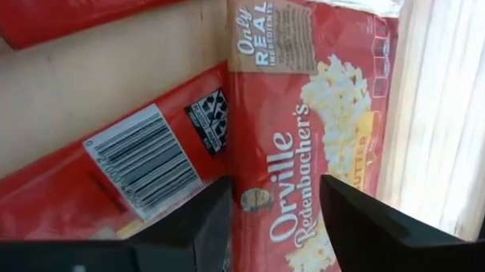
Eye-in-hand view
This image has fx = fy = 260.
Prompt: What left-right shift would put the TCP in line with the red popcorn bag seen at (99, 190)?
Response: Should be 0.065 m left.

